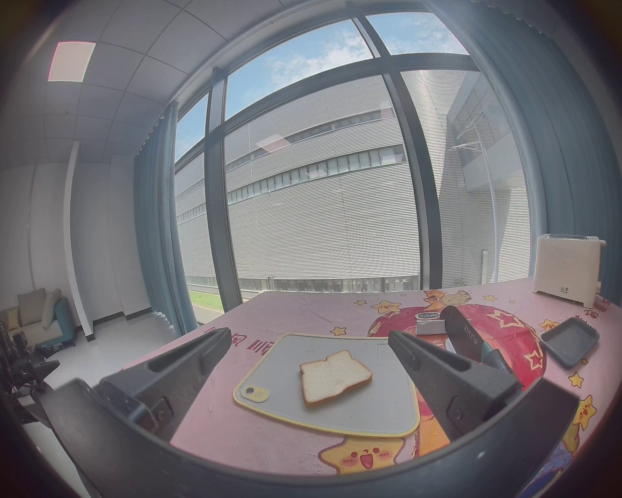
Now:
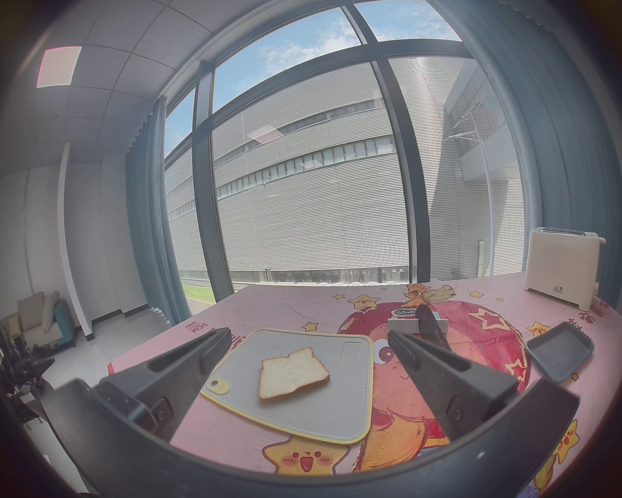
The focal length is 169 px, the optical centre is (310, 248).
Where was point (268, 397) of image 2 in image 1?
[315, 401]
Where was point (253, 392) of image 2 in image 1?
[295, 397]
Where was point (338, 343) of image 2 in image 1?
[372, 345]
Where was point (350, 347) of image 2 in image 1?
[384, 348]
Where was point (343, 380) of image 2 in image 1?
[385, 379]
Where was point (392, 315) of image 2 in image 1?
[416, 318]
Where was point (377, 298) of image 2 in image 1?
[398, 303]
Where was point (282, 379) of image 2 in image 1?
[326, 382]
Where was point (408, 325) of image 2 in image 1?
[436, 326]
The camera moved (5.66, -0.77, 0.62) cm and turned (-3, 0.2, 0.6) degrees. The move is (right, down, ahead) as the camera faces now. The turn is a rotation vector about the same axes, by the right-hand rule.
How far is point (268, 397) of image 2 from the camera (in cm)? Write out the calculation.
Same point in image 1: (315, 401)
Lens distortion: too large to triangulate
Depth ~ 15.5 cm
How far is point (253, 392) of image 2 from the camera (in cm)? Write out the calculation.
Same point in image 1: (295, 397)
Lens distortion: too large to triangulate
Depth ~ 17.0 cm
